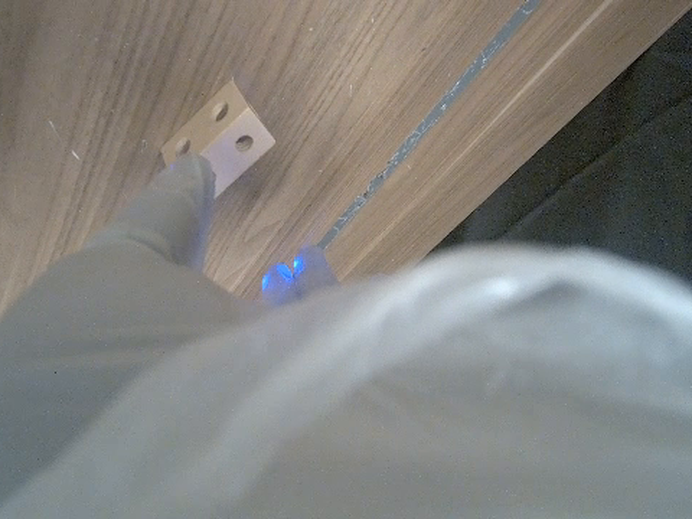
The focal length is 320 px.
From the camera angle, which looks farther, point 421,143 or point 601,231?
point 601,231

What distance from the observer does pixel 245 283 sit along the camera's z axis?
1.127 ft

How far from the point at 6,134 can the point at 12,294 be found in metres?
0.116

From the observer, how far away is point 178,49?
161 mm

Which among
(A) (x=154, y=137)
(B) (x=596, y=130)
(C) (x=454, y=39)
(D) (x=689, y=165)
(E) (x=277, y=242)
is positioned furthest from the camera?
(B) (x=596, y=130)

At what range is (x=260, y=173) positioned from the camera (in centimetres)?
24.8

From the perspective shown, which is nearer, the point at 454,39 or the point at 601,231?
the point at 454,39

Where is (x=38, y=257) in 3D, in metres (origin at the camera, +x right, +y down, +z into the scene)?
(-0.203, -0.001, 0.194)

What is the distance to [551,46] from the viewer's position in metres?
0.337

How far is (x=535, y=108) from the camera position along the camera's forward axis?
40.9cm

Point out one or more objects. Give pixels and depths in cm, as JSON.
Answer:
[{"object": "block", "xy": [221, 139], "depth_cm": 17.7}]

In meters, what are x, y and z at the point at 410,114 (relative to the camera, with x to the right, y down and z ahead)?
(0.055, -0.118, 0.294)

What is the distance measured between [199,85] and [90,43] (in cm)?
5.2

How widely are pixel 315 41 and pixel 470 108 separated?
20.0 cm

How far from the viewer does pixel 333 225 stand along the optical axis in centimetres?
35.6

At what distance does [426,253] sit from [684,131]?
0.333 metres

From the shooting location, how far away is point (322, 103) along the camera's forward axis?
0.234m

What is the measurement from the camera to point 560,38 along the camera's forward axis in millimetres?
336
